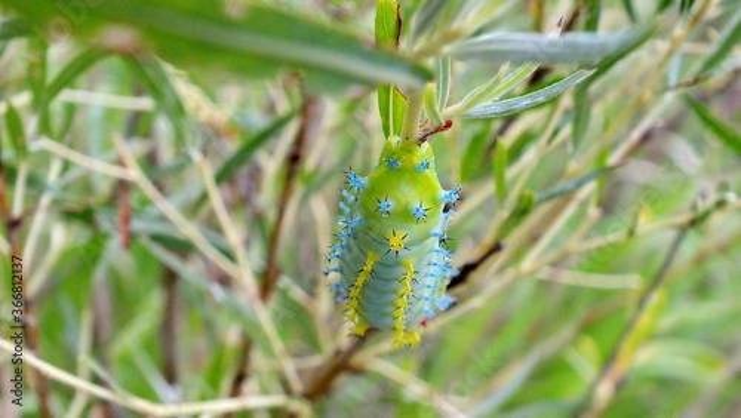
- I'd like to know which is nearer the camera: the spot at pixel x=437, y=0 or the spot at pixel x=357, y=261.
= spot at pixel x=437, y=0
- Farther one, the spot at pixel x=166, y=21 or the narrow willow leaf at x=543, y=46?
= narrow willow leaf at x=543, y=46
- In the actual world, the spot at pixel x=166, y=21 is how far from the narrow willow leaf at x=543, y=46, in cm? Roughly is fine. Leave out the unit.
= 8
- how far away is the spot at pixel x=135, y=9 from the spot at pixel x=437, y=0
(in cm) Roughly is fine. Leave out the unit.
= 8
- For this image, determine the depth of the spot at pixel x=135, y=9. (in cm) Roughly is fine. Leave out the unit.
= 21
